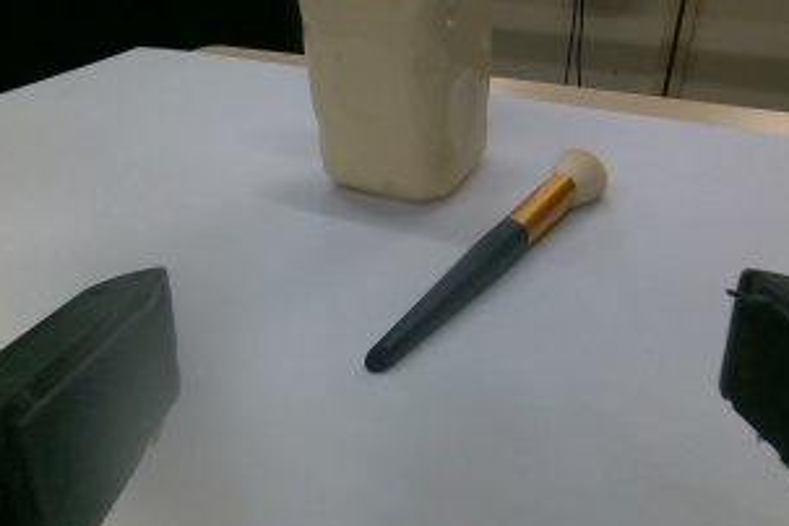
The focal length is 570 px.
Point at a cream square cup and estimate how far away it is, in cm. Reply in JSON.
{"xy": [397, 42], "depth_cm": 25.6}
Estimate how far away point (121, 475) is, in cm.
7.2
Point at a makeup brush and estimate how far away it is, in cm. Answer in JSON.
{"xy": [571, 188], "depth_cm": 28.2}
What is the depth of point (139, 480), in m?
0.18
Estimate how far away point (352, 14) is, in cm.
25.9
